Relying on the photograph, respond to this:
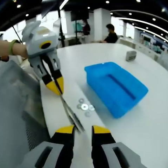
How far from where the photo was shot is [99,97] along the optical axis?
0.195m

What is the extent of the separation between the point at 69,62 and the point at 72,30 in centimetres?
412.9

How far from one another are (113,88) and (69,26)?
436.0 cm

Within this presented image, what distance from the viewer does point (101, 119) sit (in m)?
0.153

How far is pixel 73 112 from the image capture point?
0.168 meters

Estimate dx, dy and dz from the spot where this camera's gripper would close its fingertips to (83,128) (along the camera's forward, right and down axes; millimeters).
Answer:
(16, -2, 23)

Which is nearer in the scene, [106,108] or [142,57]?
[106,108]

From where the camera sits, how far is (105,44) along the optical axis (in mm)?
791

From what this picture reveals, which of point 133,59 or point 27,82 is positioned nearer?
point 27,82

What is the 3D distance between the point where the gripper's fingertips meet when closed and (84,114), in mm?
44

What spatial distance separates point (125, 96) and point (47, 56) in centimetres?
24.8

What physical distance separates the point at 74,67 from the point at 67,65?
0.045 meters

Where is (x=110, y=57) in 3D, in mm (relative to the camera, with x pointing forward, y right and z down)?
(436, 172, -172)

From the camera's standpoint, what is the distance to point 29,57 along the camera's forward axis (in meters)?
0.136

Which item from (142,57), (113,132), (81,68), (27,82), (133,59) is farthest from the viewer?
(142,57)

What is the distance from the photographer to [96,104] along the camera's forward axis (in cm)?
18.6

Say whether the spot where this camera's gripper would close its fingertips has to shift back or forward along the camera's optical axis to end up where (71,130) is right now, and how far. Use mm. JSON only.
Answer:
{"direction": "back", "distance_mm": 42}

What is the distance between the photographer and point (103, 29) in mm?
2789

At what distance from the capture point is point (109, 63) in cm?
25.2

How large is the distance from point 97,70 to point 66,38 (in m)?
2.016

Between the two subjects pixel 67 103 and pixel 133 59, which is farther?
pixel 133 59

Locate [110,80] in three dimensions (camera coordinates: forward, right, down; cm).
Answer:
(25.1, 9.2, -1.2)

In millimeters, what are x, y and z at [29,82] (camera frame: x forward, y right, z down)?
(211, -191, -10)

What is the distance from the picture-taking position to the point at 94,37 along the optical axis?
3.655 meters

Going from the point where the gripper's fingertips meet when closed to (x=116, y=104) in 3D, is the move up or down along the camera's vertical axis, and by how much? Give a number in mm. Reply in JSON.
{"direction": "up", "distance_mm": 31}

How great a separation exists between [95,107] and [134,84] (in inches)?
5.36

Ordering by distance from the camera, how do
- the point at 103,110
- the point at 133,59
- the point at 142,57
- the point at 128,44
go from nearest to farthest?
the point at 103,110 < the point at 133,59 < the point at 142,57 < the point at 128,44
